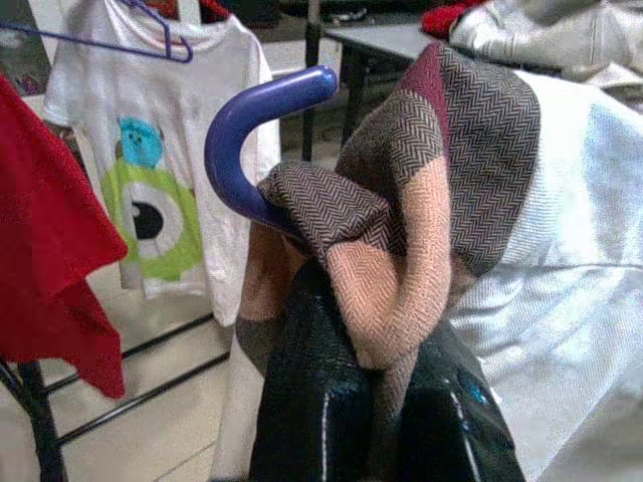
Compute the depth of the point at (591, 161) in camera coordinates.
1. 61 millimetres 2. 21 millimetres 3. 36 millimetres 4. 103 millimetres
4.

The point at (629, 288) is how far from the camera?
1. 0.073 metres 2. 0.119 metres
2.

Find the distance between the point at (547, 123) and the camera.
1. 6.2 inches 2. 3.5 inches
2.

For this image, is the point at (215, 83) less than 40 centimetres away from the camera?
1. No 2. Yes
1.

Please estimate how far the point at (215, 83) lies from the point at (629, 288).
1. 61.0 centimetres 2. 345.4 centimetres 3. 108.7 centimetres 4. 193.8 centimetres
1.

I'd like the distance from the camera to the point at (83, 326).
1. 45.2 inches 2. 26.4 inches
2.

